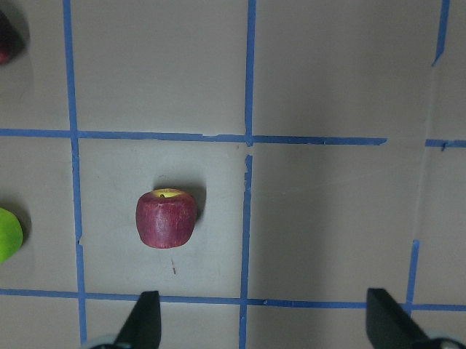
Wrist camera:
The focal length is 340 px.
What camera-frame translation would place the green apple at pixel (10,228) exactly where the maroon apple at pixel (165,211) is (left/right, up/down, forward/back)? Right 0.220 m / up 0.029 m / back 0.050 m
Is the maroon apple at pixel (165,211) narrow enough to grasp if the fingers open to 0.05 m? No
